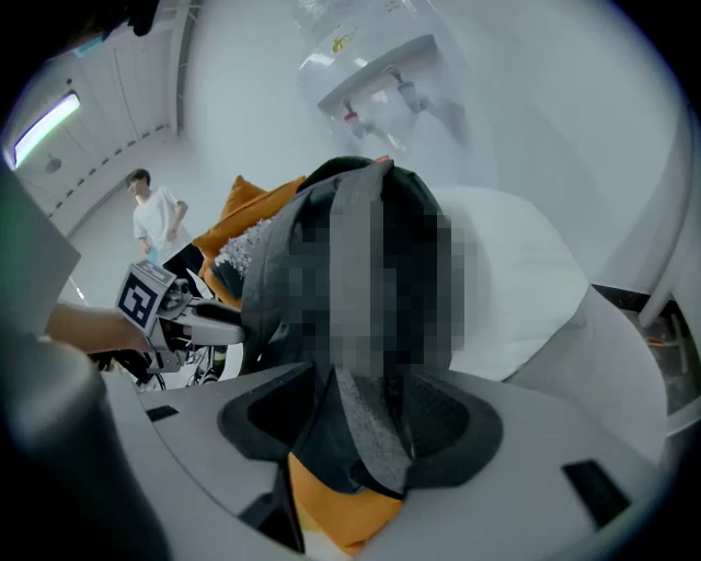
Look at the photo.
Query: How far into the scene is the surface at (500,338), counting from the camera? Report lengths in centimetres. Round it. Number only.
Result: 11
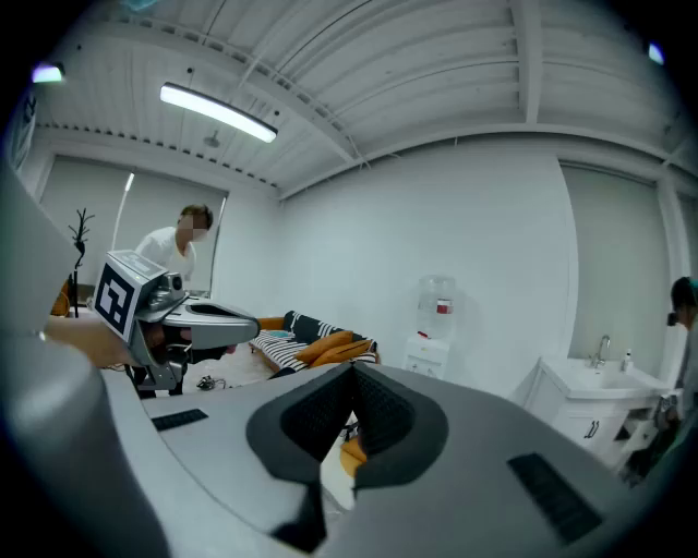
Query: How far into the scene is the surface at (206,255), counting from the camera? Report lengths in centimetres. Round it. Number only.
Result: 215
